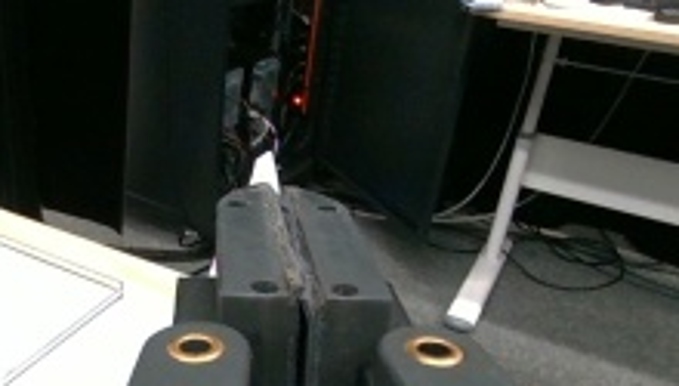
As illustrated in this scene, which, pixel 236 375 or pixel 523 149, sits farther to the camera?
pixel 523 149

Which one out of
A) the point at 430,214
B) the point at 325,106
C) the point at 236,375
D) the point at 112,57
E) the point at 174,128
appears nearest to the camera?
the point at 236,375

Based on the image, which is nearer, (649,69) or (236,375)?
(236,375)

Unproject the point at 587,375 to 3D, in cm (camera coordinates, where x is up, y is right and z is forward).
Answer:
(-40.6, 53.9, 158.4)

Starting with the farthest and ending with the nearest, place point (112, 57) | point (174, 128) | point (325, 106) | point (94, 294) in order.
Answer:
1. point (325, 106)
2. point (174, 128)
3. point (112, 57)
4. point (94, 294)

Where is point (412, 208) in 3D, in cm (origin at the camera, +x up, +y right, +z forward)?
(-4.1, 17.8, 180.0)

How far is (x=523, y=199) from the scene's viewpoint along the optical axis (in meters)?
1.983

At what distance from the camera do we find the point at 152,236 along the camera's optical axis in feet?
5.551

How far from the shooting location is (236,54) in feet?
6.013

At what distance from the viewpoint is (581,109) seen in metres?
1.800

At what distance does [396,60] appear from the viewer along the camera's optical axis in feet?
5.876

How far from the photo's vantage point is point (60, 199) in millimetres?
1565

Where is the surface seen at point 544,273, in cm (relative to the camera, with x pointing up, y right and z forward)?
(-22.3, 55.0, 196.0)

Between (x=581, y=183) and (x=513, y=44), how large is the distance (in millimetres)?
393

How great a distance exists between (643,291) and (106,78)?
1.498 m

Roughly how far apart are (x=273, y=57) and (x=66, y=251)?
154.9cm

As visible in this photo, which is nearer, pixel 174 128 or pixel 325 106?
pixel 174 128

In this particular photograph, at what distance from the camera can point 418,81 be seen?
172.1cm

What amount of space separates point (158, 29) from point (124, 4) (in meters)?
0.185

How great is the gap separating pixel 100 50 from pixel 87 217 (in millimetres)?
417

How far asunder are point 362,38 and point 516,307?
2.681ft

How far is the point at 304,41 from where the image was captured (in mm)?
2052

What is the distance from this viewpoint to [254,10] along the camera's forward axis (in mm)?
1883
